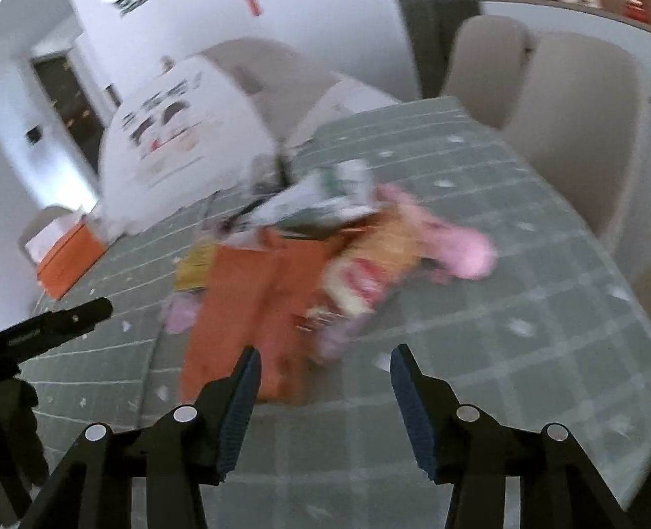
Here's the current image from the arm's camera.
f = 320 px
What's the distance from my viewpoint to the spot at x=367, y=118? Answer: 0.507 m.
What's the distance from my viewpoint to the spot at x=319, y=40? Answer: 1.570 m.
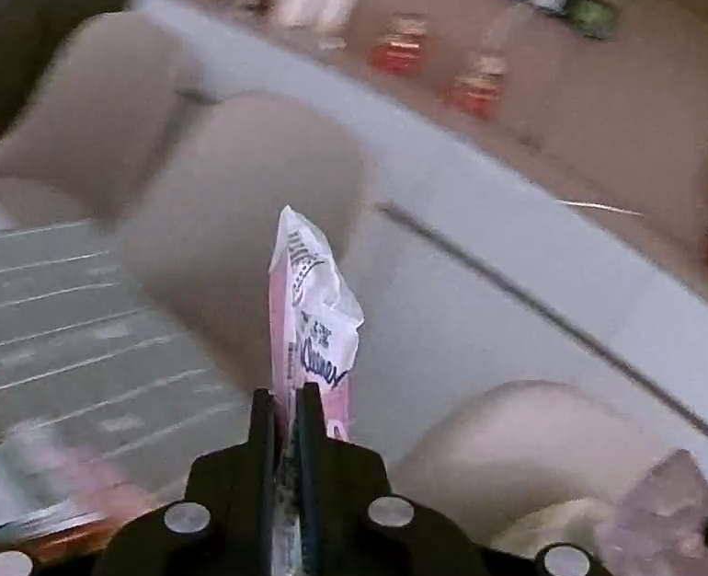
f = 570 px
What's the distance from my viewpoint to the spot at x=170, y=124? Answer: 1.113 m.
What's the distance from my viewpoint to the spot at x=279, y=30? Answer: 1.139 m.
